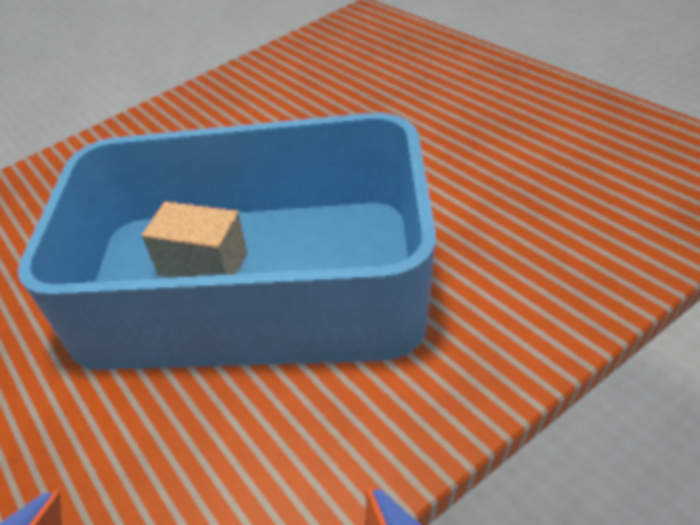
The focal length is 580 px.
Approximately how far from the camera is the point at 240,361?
0.375 meters

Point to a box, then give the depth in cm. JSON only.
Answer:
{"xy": [194, 240], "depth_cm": 39.9}

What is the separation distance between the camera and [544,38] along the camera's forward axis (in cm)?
209.8

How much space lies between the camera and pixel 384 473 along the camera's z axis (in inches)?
12.73

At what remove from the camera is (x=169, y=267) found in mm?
425

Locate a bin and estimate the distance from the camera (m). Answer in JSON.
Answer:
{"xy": [288, 223], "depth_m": 0.474}

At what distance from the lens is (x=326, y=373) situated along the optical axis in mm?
373

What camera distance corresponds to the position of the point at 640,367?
1173mm

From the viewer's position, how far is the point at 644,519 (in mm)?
966
